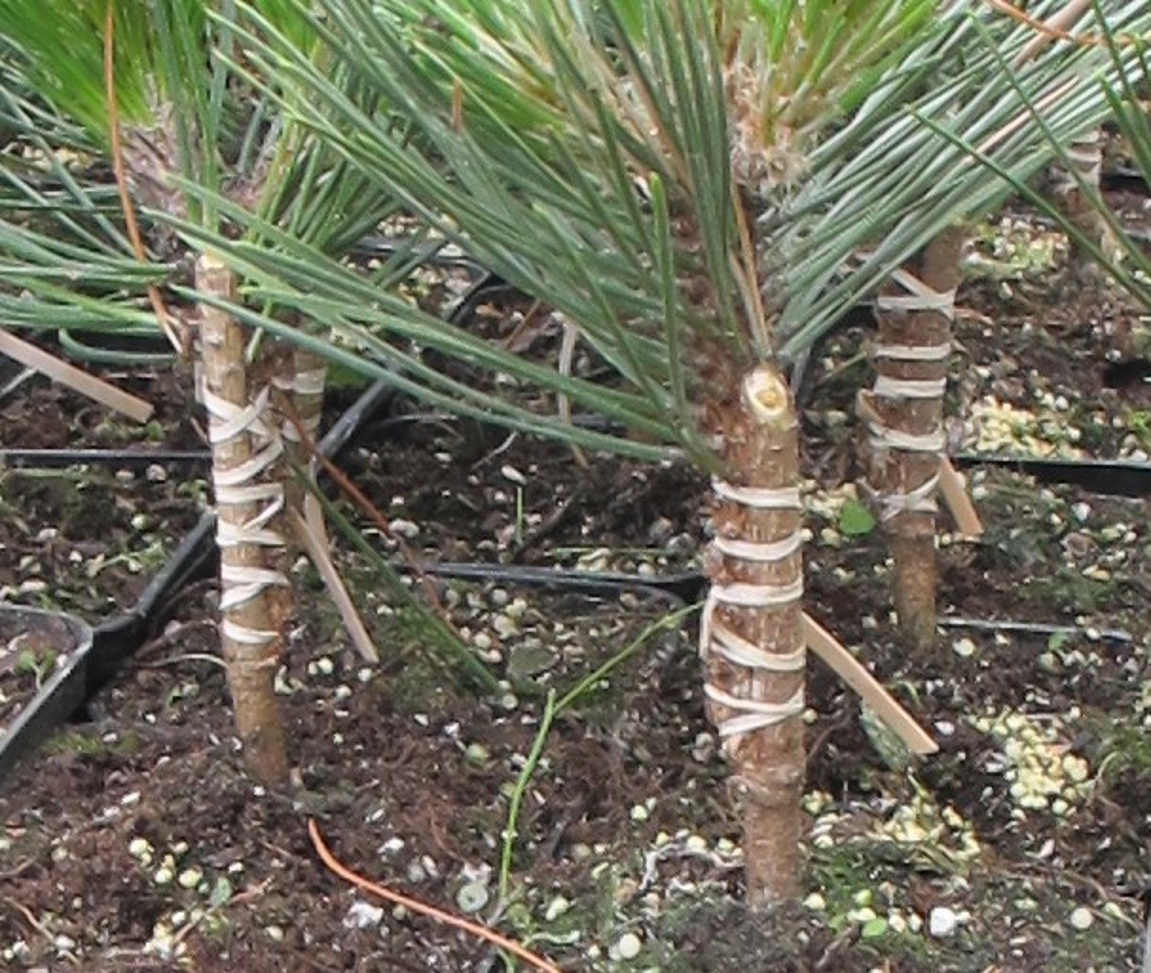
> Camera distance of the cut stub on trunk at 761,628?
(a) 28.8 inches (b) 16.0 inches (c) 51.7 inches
b
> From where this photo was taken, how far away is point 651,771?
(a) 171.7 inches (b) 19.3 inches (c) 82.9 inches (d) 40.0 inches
b
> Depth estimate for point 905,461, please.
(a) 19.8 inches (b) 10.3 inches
a
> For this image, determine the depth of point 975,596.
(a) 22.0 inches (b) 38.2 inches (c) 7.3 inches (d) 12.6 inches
a
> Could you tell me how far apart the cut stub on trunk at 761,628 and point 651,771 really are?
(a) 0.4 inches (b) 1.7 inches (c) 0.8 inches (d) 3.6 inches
d
